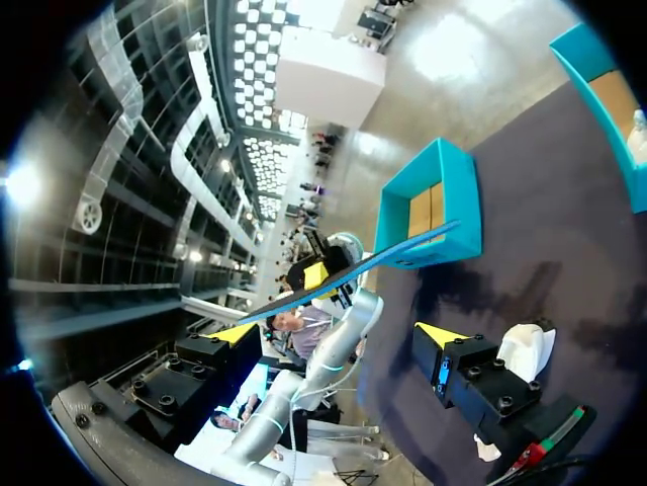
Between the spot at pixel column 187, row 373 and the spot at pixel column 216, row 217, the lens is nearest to the spot at pixel column 187, row 373.
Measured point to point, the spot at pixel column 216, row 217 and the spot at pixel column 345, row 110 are 5.72 meters apart.
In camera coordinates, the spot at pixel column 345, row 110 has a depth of 5.31 meters.
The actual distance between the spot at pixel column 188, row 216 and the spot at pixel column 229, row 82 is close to 4.94 meters.
